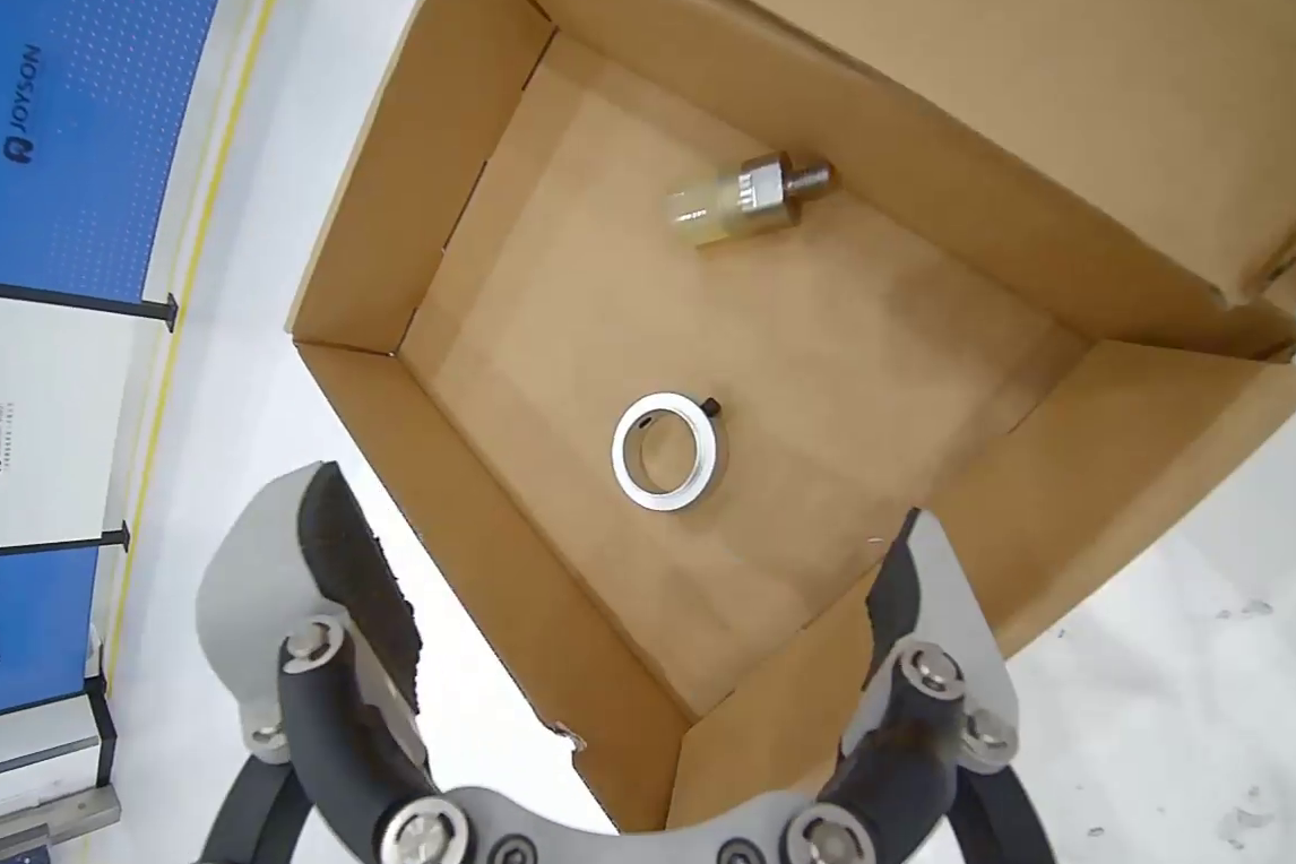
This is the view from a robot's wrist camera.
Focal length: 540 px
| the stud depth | 7.7 inches |
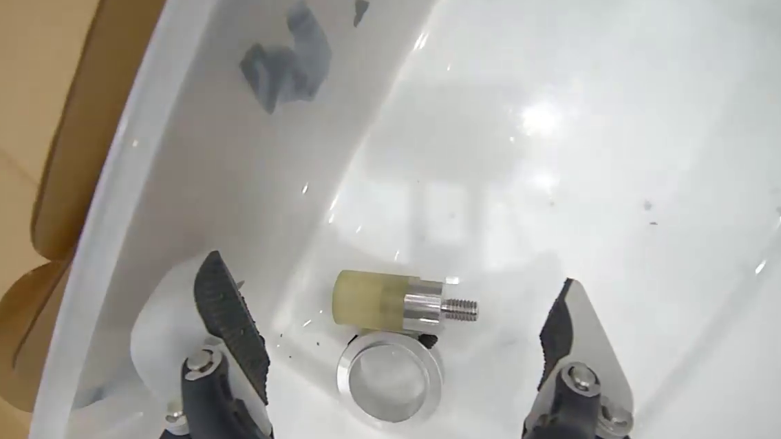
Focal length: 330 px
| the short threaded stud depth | 6.0 inches |
